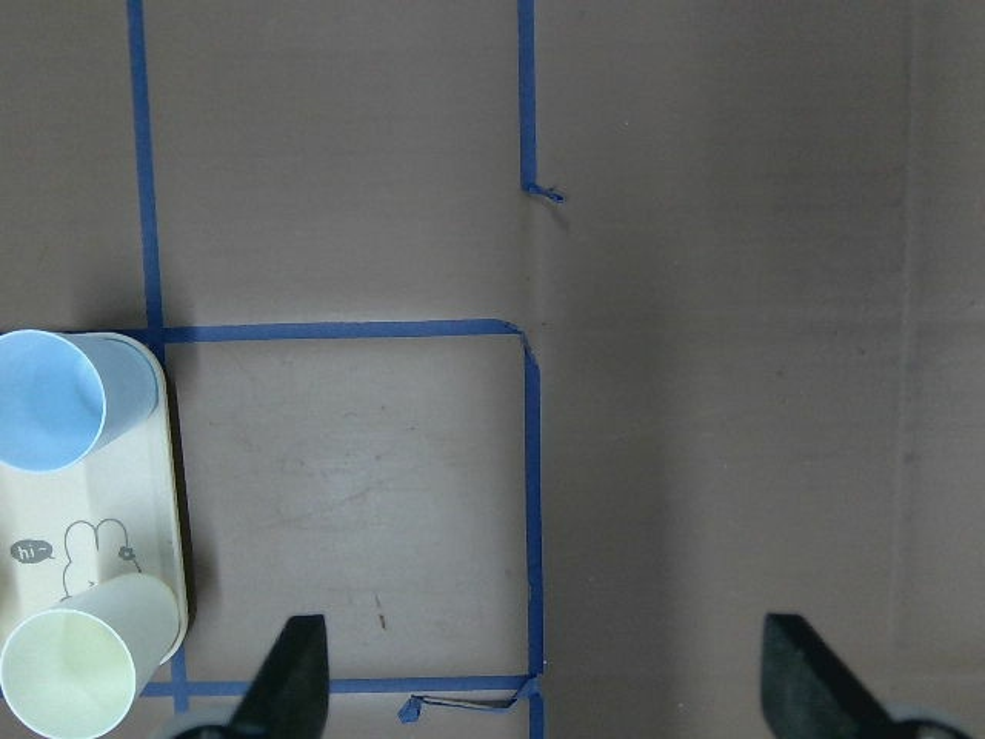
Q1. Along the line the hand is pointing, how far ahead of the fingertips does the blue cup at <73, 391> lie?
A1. 11.6 in

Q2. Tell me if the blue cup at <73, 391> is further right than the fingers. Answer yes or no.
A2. no

